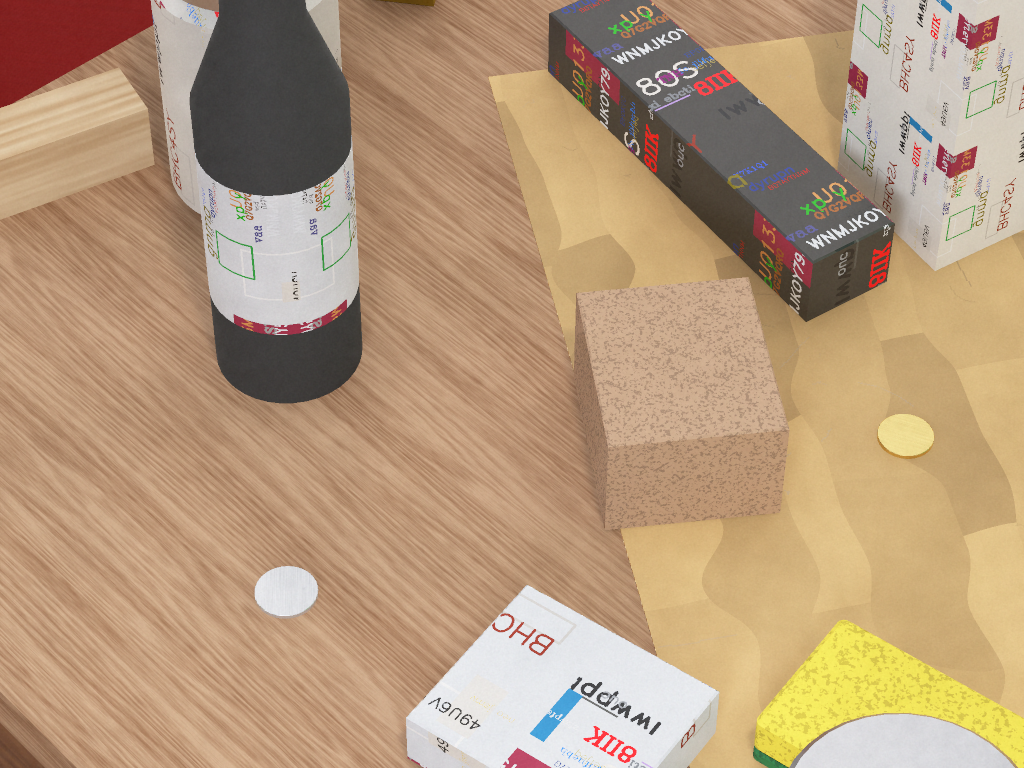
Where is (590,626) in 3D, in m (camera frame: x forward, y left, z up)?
(1.025, -0.029, -0.088)

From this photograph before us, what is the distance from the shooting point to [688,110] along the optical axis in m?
1.203

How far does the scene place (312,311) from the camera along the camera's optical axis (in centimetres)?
110.1

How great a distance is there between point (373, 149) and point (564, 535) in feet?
0.772

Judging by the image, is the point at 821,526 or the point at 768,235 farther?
the point at 768,235

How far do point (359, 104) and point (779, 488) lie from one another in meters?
0.296

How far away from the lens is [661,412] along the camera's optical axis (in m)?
1.064

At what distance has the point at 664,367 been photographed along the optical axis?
108.0cm

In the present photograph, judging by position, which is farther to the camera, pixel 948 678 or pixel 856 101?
pixel 856 101

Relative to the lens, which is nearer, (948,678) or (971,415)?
(948,678)

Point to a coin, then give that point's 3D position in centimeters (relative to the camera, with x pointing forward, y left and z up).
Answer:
[286,592], at (106.7, 8.6, -7.9)

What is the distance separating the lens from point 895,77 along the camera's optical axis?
115.3cm

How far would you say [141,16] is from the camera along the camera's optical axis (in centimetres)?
235.4

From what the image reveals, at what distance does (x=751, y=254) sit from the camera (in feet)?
3.875

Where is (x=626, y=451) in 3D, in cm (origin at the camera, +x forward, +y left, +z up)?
(105.6, -4.3, -2.5)

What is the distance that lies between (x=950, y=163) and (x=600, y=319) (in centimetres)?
16.3

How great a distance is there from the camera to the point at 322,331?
1112mm

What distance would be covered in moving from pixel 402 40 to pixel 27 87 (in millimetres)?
1209
